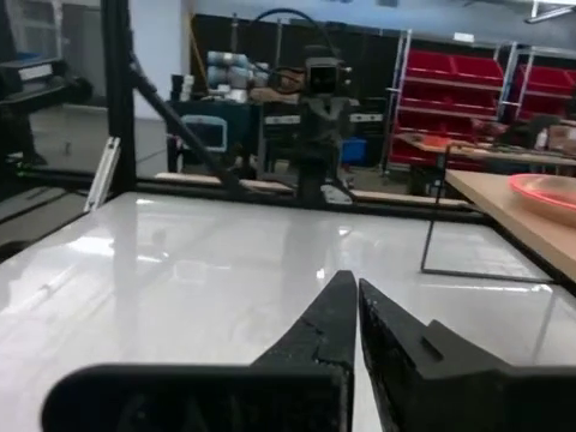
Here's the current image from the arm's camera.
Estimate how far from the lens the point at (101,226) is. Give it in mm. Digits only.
580

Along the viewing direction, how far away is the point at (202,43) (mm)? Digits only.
3891

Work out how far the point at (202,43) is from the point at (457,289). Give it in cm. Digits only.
399.9

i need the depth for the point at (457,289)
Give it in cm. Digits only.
48.4

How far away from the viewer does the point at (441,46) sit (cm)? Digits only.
368.4

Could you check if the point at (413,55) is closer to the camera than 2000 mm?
no

